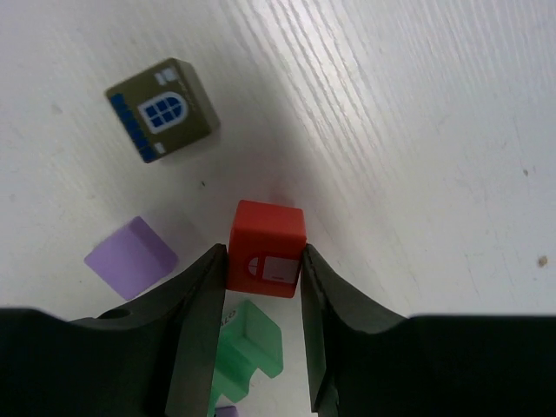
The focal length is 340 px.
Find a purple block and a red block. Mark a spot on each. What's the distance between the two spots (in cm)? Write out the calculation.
Purple block: pixel (134, 258), depth ≈ 15.9 cm
Red block: pixel (269, 234), depth ≈ 13.5 cm
Offset in the image plane ≈ 6.5 cm
Depth offset = 15.9 - 13.5 = 2.4 cm
Total distance = √(offset in the image plane² + depth offset²) = √(6.5² + 2.4²) = 6.9 cm
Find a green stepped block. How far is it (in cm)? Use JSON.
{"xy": [249, 340], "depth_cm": 16.1}
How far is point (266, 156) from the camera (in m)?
0.159
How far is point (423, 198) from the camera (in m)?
0.169
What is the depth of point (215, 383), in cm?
16.9
